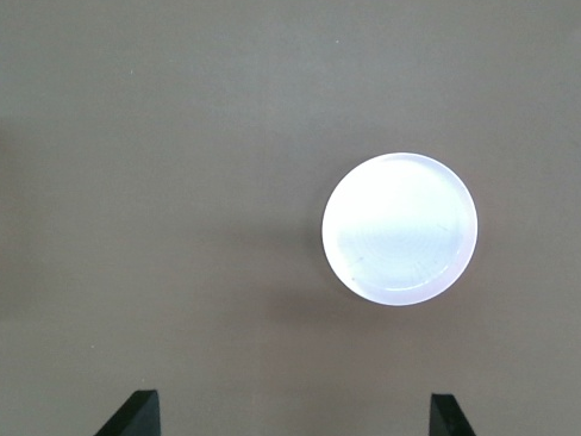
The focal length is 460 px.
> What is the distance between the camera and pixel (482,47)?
about 20.5 in
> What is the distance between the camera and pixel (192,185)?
about 22.5 in
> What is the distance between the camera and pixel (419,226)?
about 21.7 in
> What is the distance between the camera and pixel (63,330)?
about 24.2 in
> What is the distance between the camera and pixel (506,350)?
about 22.5 in
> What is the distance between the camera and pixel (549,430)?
about 22.9 in
